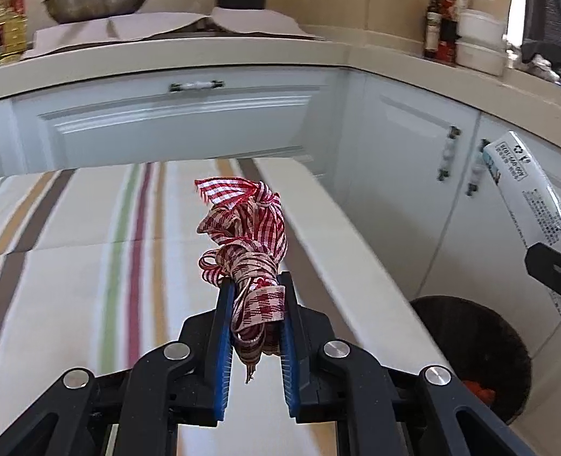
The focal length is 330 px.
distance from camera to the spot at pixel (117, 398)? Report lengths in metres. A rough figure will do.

Roughly 0.06 metres

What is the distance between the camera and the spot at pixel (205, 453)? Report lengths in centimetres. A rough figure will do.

Roughly 16 centimetres

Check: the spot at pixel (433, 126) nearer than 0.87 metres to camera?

Yes

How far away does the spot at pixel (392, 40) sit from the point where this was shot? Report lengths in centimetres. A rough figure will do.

Roughly 87 centimetres

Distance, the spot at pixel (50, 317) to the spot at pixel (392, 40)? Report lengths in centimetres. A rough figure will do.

Roughly 108 centimetres

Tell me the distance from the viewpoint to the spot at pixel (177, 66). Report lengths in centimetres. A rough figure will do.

Roughly 58 centimetres

